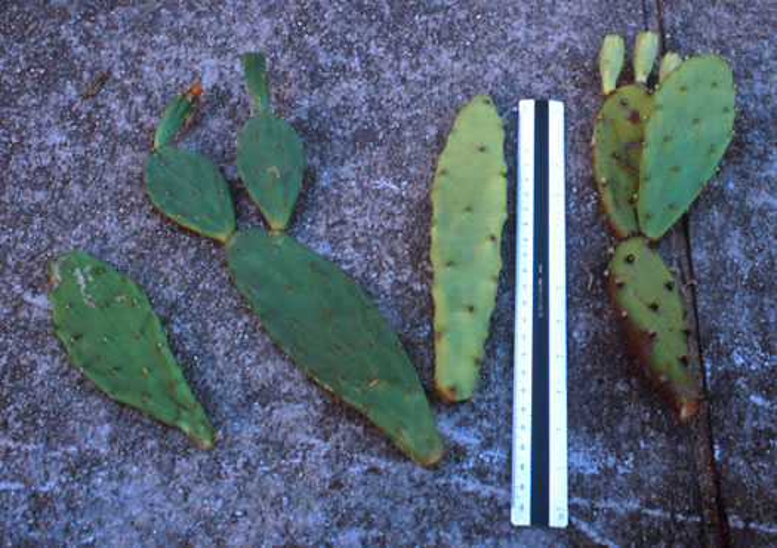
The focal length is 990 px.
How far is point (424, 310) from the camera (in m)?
0.739
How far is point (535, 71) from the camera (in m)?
0.825
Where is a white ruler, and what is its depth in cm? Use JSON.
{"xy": [540, 323], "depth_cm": 72.8}
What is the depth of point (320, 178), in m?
0.791
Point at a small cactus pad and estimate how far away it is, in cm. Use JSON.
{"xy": [466, 243], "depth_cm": 71.6}
